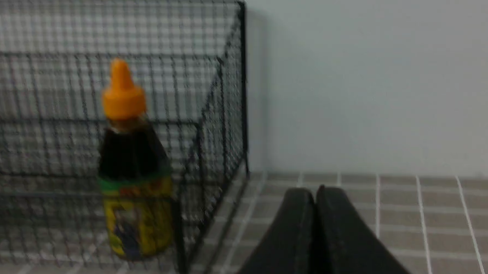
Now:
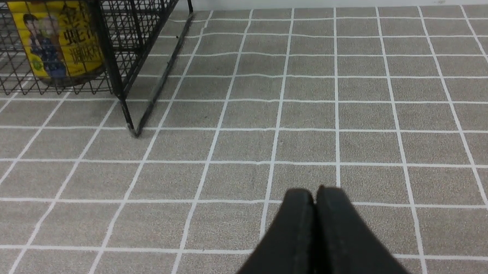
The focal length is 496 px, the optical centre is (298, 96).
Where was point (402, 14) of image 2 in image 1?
[442, 185]
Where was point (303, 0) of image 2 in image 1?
[348, 167]
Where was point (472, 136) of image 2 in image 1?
out of view
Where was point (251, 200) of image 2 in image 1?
out of view
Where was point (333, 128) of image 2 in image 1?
out of view
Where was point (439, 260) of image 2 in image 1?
out of view
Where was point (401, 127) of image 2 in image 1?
out of view
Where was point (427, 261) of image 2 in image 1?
out of view
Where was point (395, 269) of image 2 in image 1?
on the gripper
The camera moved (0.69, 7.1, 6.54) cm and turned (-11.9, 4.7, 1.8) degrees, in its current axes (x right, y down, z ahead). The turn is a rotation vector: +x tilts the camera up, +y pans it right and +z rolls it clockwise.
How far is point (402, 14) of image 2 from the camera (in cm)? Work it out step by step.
In image 1: (442, 185)
Lens distortion: small
With the camera's turn undone = (442, 185) rotated by (11.9, -4.7, -1.8) degrees = (398, 77)
Parallax in y = 77 - 14 = 63 px
Pixels from centre = 77 - 96 = -19 px
Depth = (focal length · move down - pixels from centre · move ahead) / parallax = (496 · 7.1 - (-19) · 6.54) / 63 = (3521.6 - (-124.26)) / 63 = 3645.86 / 63 = 57.9 cm
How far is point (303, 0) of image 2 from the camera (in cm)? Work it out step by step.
In image 1: (348, 167)
Lens distortion: small
With the camera's turn undone = (348, 167) rotated by (11.9, -4.7, -1.8) degrees = (307, 62)
Parallax in y = 62 - 0 = 62 px
Pixels from centre = 62 - 96 = -34 px
Depth = (focal length · move down - pixels from centre · move ahead) / parallax = (496 · 7.1 - (-34) · 6.54) / 62 = (3521.6 - (-222.36)) / 62 = 3743.96 / 62 = 60.4 cm
